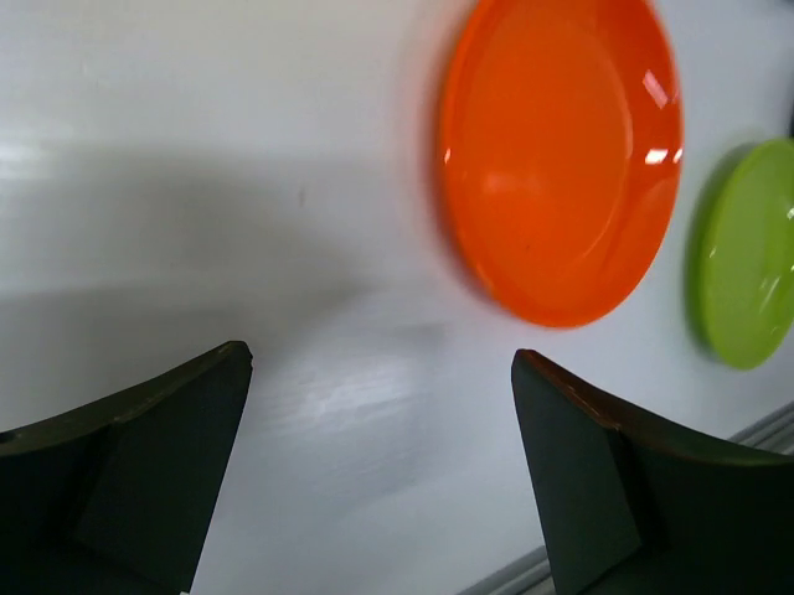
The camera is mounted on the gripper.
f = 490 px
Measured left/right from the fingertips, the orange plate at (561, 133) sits 7.7 cm to the right.
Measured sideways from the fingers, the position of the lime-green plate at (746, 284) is 24.7 cm to the right.
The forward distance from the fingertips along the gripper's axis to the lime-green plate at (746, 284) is 14.2 cm.
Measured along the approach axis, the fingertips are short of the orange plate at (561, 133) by 11.1 cm.
